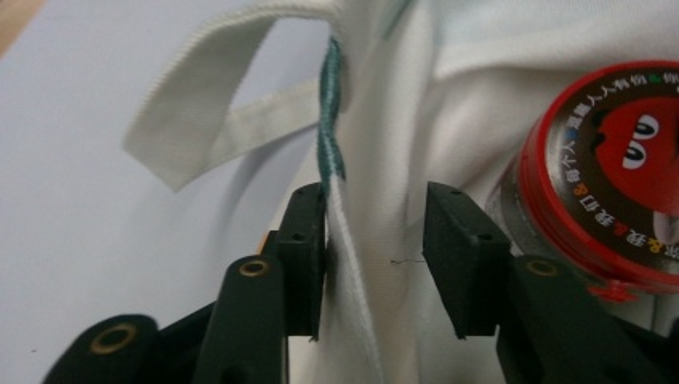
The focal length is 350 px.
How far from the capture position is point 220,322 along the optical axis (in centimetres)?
5.4

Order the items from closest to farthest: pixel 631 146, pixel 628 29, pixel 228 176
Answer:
1. pixel 631 146
2. pixel 628 29
3. pixel 228 176

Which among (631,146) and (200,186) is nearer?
(631,146)

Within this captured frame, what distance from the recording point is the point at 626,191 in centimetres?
8.7

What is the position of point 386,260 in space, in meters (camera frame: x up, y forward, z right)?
(-0.024, 0.122, 0.016)

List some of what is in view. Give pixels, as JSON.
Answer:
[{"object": "white carry strap", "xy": [216, 120]}]

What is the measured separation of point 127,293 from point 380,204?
152 mm

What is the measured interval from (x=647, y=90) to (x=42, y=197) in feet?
0.98

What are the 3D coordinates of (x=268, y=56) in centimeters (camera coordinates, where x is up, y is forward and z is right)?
(8.6, 21.9, -4.5)

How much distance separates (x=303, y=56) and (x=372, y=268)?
0.15m

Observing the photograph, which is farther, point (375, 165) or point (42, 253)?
point (42, 253)

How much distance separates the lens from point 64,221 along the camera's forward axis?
0.682 feet

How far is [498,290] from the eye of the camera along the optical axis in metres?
0.07

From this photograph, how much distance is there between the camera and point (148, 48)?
241 mm

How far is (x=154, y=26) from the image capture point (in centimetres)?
24.7

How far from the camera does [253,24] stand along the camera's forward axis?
0.287ft

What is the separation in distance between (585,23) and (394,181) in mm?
91

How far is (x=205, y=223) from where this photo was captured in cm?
19.1
